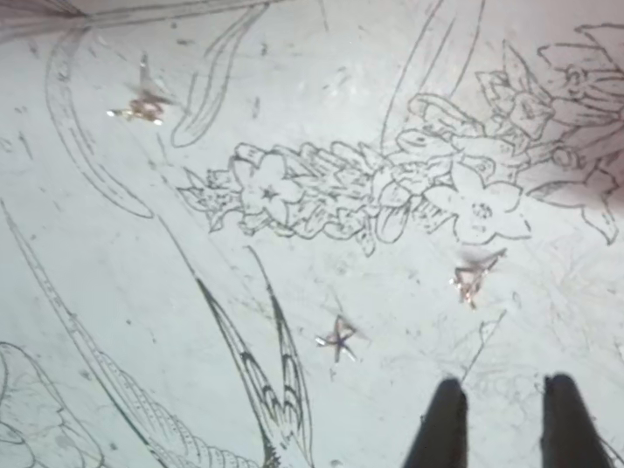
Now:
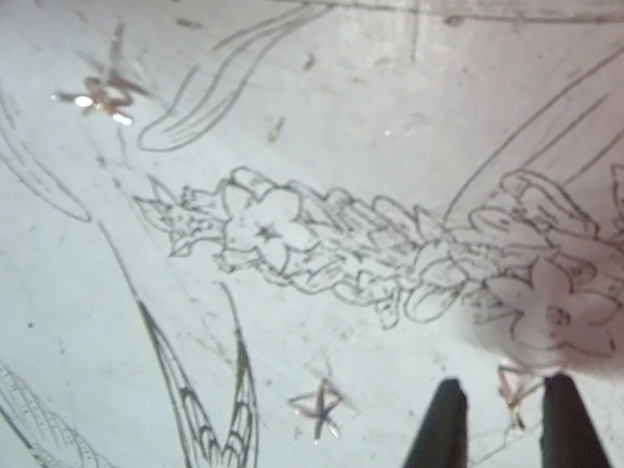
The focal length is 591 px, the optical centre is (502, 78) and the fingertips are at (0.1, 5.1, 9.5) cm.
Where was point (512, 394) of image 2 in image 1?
[471, 289]
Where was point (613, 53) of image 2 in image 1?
out of view
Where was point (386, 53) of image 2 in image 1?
[309, 29]
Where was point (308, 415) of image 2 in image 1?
[331, 346]
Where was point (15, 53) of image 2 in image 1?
[85, 95]
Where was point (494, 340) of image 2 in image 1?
[445, 245]
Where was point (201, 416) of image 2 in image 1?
[261, 377]
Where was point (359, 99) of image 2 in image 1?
[301, 68]
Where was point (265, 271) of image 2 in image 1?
[275, 227]
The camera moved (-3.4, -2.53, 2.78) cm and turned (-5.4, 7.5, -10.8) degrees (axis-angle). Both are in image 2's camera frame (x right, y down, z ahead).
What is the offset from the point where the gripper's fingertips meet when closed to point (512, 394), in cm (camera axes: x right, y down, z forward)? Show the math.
Same point in image 1: (471, 289)
Lens distortion: small
Without the rotation = (471, 289) rotated by (5.4, -7.5, 10.8) degrees = (361, 215)
Shift in y = 215 - 394 = -179 px
Pixels from centre = 215 - 78 = 137 px
Depth = (focal length · move down - pixels from centre · move ahead) / shift = (591 · (-2.53) - 137 · 2.78) / (-179) = (-1495.23 - 380.86) / (-179) = -1876.09 / (-179) = 10.5 cm
Right of the camera ≈ 0.2 cm
Down from the camera ≈ 5.3 cm
From the fingertips = (right, down, depth) - fingertips = (0.2, 5.3, 10.5) - (0.1, 5.1, 9.5) = (0.1, 0.2, 1.0) cm
Between the fingers? maybe
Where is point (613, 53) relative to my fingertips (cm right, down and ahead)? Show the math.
Same point in image 1: out of view, so can't triangulate
Depth ≈ 7.5 cm
Right of the camera = (x - centre x) · depth / focal length = (613 - 502) · 7.5 / 591 = 1.4 cm
Down from the camera = (y - centre y) · depth / focal length = (53 - 78) · 7.5 / 591 = -0.3 cm
From the fingertips = (right, down, depth) - fingertips = (1.4, -0.3, 7.5) - (0.1, 5.1, 9.5) = (1.3, -5.4, -2.0) cm
Between the fingers? no
